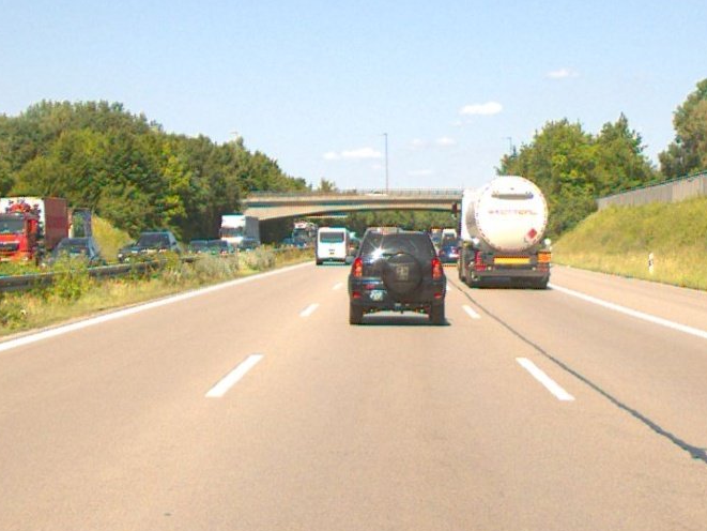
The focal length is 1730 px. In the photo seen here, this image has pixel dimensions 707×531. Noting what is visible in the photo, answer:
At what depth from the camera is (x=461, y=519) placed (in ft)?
31.0

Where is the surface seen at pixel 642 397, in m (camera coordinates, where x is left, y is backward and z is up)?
(-2.88, -17.14, -1.26)

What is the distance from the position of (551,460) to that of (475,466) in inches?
25.9

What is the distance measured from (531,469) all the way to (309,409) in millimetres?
4218

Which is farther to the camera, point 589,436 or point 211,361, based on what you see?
point 211,361

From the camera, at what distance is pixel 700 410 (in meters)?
15.8

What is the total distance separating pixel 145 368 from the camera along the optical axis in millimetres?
20582

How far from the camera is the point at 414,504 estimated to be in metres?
10.0

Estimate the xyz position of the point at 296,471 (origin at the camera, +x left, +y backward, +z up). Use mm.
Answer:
(376, -11525, -1307)

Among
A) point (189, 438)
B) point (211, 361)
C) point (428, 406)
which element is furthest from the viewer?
point (211, 361)

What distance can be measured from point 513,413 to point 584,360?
714 centimetres

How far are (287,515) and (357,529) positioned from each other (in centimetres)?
76

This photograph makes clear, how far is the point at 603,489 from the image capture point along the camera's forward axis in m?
10.7

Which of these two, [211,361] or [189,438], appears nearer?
[189,438]

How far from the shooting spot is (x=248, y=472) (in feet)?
37.4

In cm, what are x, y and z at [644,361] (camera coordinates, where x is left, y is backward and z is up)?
(-378, -2235, -118)

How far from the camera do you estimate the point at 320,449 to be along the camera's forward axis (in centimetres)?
1264

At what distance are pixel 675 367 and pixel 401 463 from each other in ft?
32.3

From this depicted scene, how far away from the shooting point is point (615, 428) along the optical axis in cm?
1427

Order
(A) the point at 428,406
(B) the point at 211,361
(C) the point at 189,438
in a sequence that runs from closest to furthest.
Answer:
(C) the point at 189,438
(A) the point at 428,406
(B) the point at 211,361

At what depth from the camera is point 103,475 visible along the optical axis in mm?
11290

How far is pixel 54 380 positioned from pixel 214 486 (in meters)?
8.16
